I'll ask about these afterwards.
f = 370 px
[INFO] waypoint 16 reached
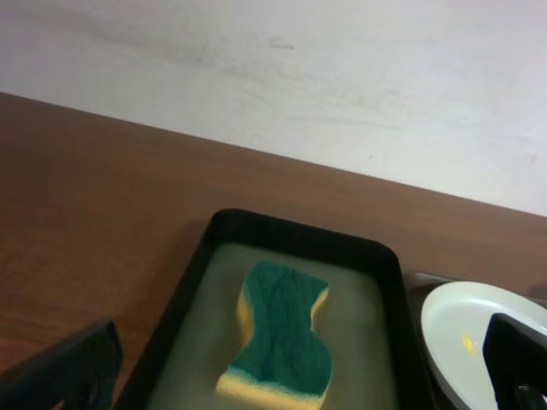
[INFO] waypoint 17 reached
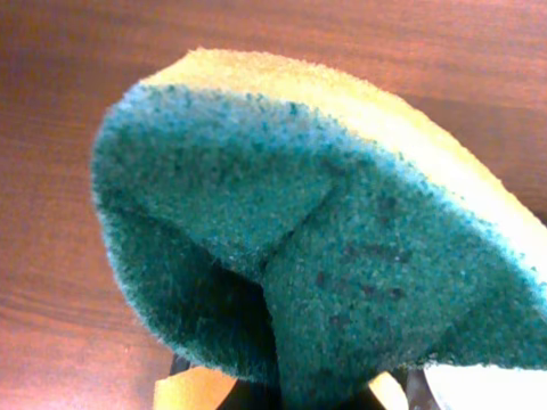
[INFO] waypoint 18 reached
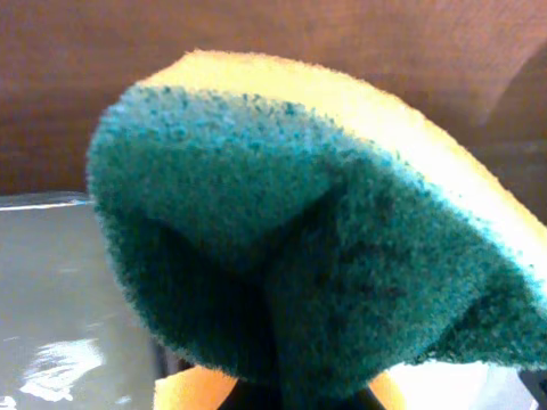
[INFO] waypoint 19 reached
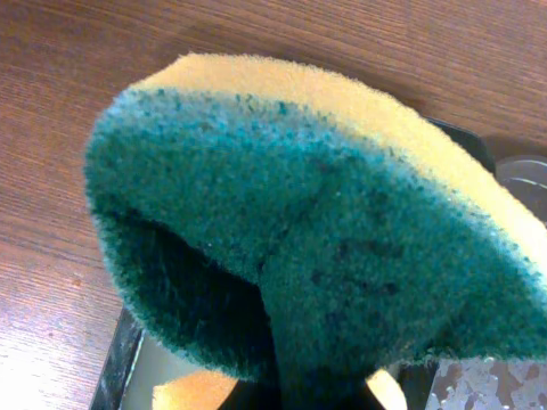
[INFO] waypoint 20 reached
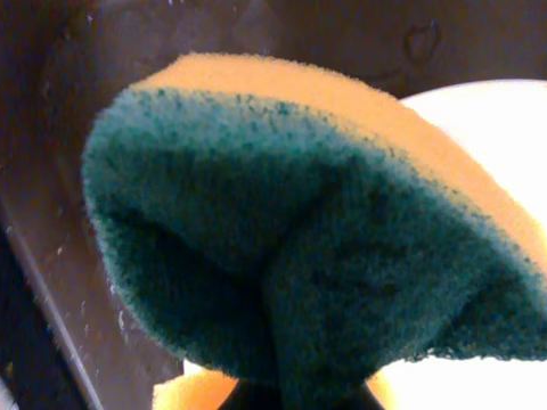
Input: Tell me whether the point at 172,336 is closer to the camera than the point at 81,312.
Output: Yes.
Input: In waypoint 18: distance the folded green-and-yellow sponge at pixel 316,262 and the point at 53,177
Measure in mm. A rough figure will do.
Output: 170 mm.
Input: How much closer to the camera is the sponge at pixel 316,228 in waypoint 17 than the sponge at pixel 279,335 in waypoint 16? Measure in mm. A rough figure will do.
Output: 205 mm.
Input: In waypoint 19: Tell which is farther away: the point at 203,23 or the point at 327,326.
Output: The point at 203,23.
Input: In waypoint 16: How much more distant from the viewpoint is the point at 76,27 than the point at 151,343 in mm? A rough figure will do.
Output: 318 mm.
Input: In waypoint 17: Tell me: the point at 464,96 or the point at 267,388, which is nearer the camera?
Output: The point at 267,388.
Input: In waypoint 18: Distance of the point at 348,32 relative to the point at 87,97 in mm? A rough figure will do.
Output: 134 mm.
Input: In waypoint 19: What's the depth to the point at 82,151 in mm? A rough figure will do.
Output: 267 mm.
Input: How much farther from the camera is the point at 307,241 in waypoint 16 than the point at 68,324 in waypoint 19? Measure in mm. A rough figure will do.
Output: 118 mm.
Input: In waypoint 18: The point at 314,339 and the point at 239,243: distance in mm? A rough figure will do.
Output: 22 mm.
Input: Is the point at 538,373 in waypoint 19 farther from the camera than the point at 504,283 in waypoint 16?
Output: No.
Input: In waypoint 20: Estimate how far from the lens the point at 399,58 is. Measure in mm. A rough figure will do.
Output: 108 mm.
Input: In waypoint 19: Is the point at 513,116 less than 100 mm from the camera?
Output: No.
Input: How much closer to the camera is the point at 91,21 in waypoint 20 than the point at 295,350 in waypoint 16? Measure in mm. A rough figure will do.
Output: 152 mm.
